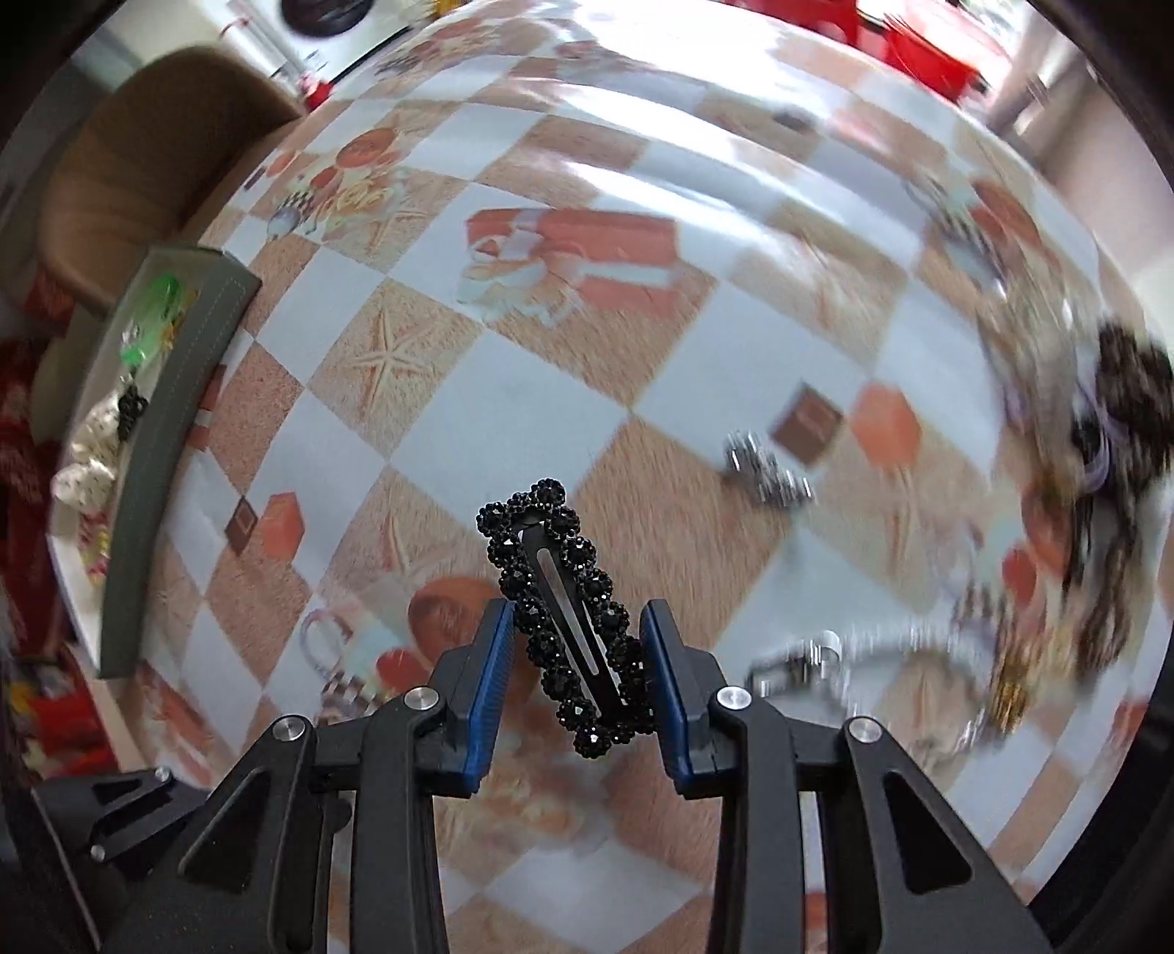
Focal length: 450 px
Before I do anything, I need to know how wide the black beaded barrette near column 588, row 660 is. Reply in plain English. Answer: To fit around the black beaded barrette near column 588, row 660, the fingers should spread 2.6 cm.
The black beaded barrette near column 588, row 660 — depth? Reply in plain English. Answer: Along the camera's viewing axis, the black beaded barrette near column 588, row 660 is 11.8 cm out.
